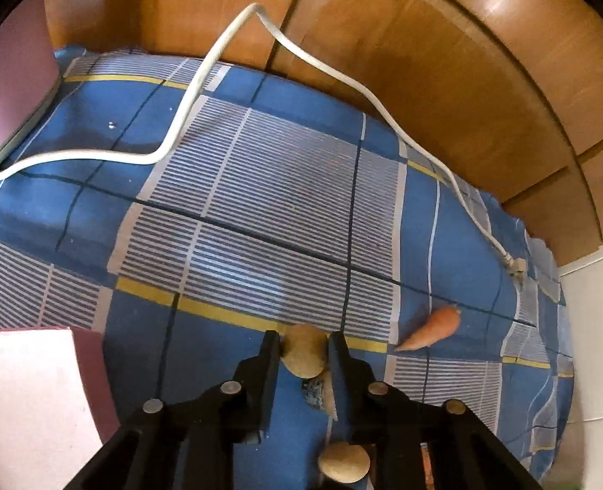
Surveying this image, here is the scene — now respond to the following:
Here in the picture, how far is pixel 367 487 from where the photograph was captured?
10.9 centimetres

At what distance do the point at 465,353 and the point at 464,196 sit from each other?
0.185m

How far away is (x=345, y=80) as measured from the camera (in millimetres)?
171

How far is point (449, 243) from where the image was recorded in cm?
20.3

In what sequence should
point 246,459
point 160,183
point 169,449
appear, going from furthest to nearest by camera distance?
point 160,183, point 246,459, point 169,449

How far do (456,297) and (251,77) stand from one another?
266 mm

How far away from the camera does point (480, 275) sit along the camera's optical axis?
0.202 metres

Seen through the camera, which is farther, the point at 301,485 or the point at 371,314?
the point at 371,314

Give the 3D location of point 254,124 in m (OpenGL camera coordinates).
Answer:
(-0.035, 0.091, -0.176)

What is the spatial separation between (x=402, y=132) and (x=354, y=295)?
16.0cm

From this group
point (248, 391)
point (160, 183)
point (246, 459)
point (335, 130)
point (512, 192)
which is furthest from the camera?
point (512, 192)

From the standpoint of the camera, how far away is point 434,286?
188 millimetres

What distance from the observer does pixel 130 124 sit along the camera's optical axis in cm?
13.9

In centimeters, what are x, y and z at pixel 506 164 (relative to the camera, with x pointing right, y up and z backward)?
(27.8, 11.9, -25.7)

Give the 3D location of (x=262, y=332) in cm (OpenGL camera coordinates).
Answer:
(-2.0, -4.6, -12.8)

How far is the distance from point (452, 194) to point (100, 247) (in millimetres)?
283

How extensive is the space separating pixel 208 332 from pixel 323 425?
0.275 feet

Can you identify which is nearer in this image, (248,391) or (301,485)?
(248,391)

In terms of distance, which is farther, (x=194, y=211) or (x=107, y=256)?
(x=194, y=211)

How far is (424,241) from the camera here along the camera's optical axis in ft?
0.647

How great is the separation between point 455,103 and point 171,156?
0.275 m

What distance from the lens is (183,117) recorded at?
11.0 cm

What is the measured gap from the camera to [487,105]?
0.649 ft
